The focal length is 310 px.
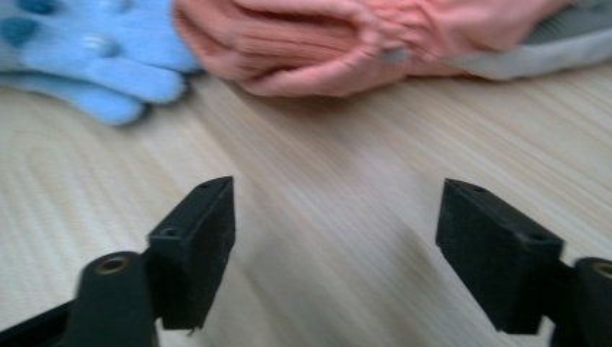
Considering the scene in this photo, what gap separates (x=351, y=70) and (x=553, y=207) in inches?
3.75

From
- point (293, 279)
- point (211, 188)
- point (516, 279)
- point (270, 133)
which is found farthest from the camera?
point (270, 133)

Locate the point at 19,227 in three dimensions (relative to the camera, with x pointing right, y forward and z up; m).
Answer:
(-0.108, 0.118, -0.021)

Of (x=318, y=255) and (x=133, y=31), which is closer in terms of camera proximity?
(x=318, y=255)

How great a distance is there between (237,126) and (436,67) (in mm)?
86

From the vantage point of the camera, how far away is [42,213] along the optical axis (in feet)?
0.394

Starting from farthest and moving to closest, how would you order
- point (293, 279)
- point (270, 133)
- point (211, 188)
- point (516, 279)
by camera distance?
point (270, 133), point (293, 279), point (211, 188), point (516, 279)

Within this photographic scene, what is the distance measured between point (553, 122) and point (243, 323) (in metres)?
0.152

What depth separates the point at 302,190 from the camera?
123mm

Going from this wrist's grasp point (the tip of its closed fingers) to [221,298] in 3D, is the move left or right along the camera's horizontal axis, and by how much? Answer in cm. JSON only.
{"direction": "left", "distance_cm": 3.7}

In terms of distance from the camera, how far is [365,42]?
0.095 meters

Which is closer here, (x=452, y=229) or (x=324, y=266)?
(x=452, y=229)

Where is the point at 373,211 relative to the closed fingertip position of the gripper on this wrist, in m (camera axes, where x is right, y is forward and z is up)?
(0.017, 0.006, -0.008)

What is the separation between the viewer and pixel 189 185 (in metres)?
0.124

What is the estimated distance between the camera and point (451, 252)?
0.087 metres

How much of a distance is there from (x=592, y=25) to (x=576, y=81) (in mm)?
28

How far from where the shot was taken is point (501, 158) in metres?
0.129

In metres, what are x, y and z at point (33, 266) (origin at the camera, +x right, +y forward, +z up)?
(-0.097, 0.111, -0.033)

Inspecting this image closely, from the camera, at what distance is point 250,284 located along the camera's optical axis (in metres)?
0.108

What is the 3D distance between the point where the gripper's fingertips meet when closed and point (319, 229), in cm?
1.5

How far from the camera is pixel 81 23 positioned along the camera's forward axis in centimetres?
13.6

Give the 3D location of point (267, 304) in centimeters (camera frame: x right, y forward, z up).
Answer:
(-1.3, 10.5, -4.4)

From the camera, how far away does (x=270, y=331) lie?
0.331ft

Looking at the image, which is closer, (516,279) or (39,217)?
(516,279)

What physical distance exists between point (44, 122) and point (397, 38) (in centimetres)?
15.5

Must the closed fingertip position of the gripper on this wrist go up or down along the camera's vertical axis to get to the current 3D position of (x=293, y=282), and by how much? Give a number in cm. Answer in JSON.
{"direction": "down", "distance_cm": 3.1}

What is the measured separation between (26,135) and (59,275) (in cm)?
6.9
